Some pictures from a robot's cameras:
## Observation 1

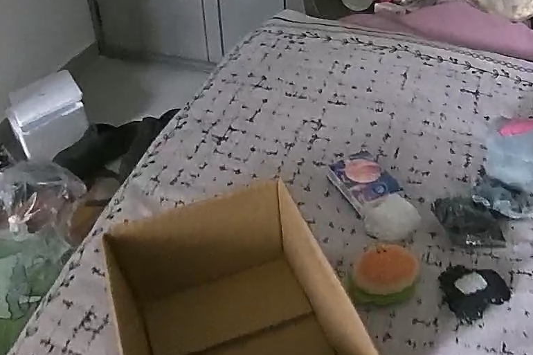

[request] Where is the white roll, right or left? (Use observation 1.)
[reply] right
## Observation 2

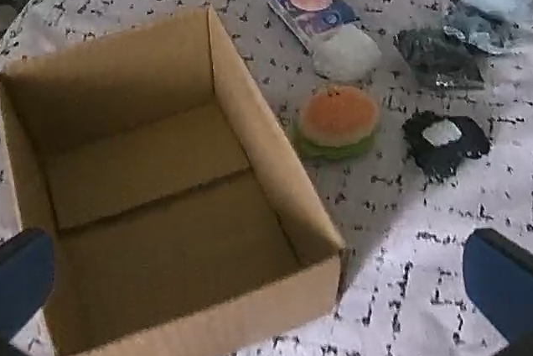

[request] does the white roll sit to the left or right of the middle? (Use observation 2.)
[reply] right
